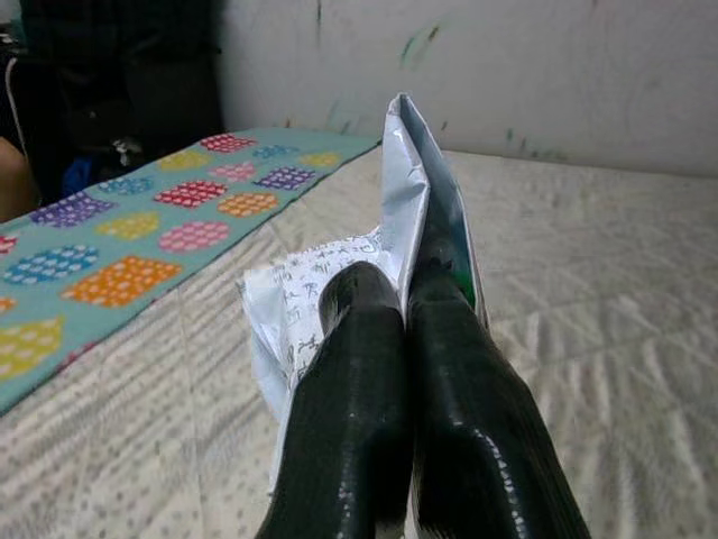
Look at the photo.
camera-to-pixel (239, 456) distance: 44.3 cm
camera-to-pixel (38, 456) distance: 45.4 cm
camera-to-pixel (57, 447) distance: 46.1 cm
camera-to-pixel (189, 320) distance: 64.1 cm
camera-to-pixel (90, 309) distance: 67.3 cm
camera-to-pixel (583, 450) distance: 44.2 cm
pixel (157, 257) range from camera: 80.7 cm
